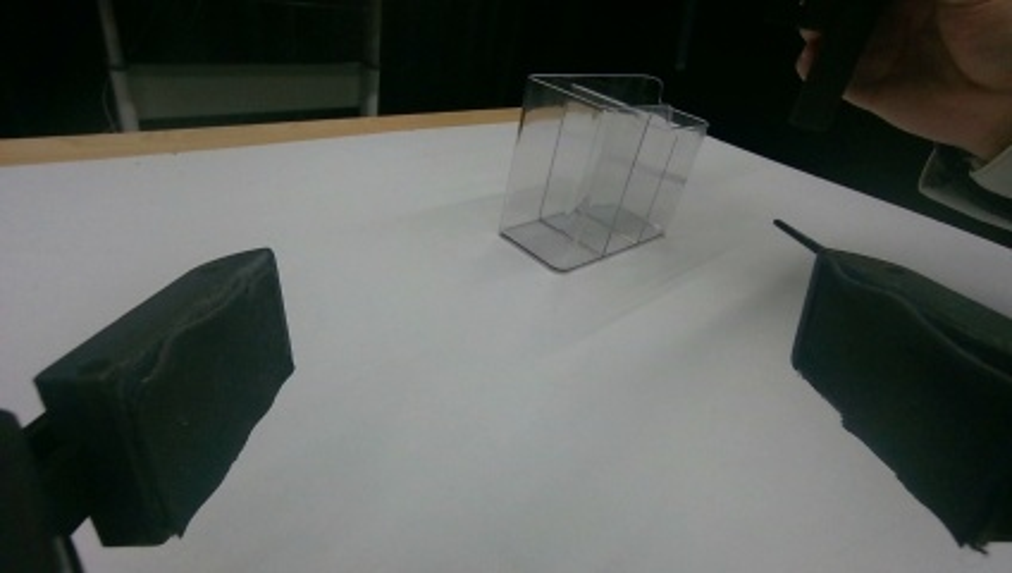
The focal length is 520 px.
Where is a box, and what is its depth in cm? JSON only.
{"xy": [597, 173], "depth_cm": 29.4}
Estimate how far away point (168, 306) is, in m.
0.064
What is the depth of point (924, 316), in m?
0.065
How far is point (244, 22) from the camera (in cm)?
152.6
